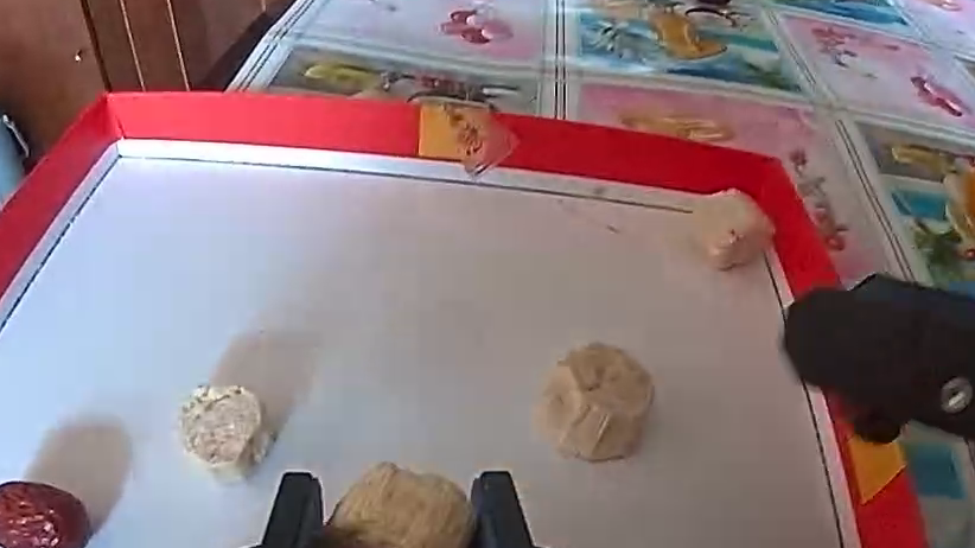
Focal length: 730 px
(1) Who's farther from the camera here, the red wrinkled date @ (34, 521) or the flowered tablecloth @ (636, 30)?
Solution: The flowered tablecloth.
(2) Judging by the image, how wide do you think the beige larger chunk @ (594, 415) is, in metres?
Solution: 0.027 m.
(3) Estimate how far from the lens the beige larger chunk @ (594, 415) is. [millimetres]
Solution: 167 mm.
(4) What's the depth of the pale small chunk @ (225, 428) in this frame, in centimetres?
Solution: 16.3 cm.
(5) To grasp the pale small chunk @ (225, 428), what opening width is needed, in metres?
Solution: 0.023 m.
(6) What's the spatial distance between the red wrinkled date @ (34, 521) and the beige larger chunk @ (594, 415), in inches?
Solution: 5.1 in.
